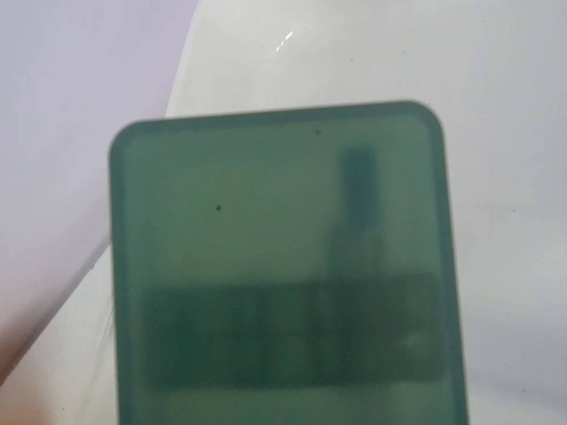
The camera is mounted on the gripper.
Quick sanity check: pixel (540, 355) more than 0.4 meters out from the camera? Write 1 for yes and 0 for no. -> 0
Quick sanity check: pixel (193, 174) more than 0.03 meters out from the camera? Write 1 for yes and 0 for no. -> 1
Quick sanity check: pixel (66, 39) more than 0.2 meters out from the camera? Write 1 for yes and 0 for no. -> 1
